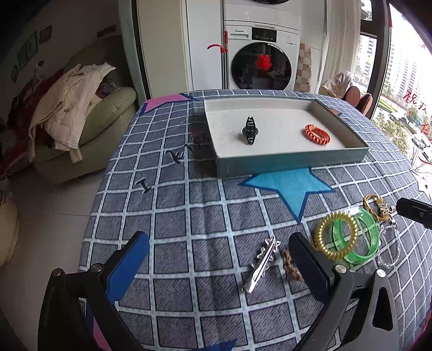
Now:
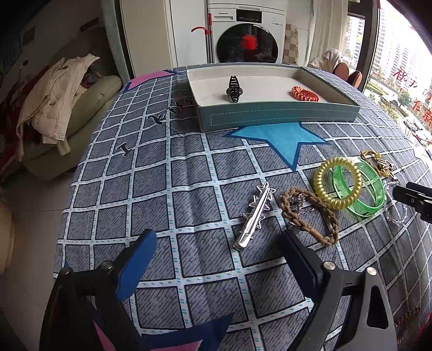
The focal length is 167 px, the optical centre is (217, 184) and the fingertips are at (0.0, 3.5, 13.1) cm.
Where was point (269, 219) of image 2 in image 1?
[273, 267]
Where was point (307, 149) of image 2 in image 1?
[313, 199]
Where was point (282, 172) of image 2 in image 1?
[288, 225]
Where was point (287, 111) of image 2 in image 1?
[298, 159]
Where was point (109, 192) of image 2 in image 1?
[131, 229]
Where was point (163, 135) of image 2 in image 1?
[182, 177]
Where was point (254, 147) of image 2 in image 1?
[266, 198]
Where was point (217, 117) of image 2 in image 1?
[233, 167]
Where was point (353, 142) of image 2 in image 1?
[358, 187]
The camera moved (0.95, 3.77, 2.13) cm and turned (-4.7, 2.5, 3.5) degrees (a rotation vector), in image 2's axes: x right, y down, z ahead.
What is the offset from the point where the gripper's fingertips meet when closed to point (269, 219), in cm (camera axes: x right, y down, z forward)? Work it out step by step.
Match in image 1: (273, 267)
Lens distortion: too large to triangulate
Depth ≈ 12.8 cm
Right of the camera ≈ 4.2 cm
Down from the camera ≈ 2.8 cm
Offset = (right, down, depth) − fingertips = (4.2, 2.8, 12.8) − (0.0, 3.5, 13.1) = (4.2, -0.7, -0.3) cm
Between the fingers? maybe
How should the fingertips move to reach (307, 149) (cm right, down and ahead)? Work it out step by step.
Match in image 1: (313, 199)
Lens distortion: too large to triangulate
Depth ≈ 17.4 cm
Right of the camera ≈ 10.6 cm
Down from the camera ≈ -4.1 cm
Offset = (right, down, depth) − fingertips = (10.6, -4.1, 17.4) − (0.0, 3.5, 13.1) = (10.6, -7.6, 4.3) cm
Between the fingers? no
